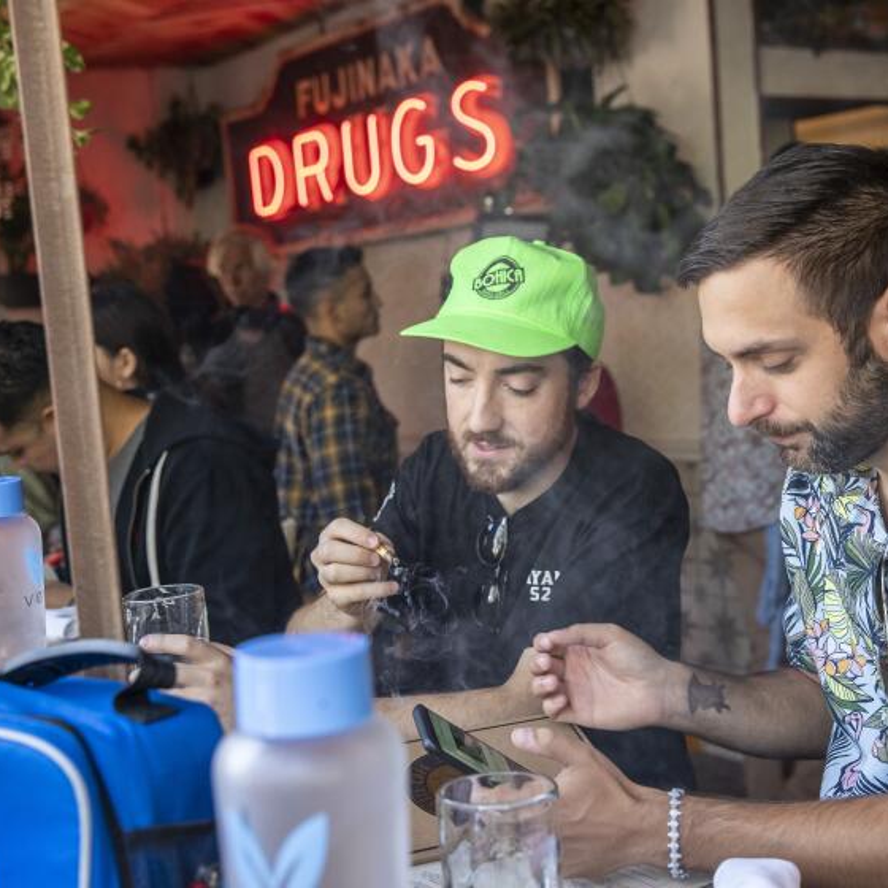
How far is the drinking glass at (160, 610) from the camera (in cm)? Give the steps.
Edges: (123, 614), (208, 615)
Real size ≈ 11.6 cm
Size in pixels = √((208 - 123)² + (615 - 614)²) = 85 px
Focal length ≈ 1340 px
Distance = focal length · real size / size in pixels = 1340 · 11.6 / 85 = 182.9 cm
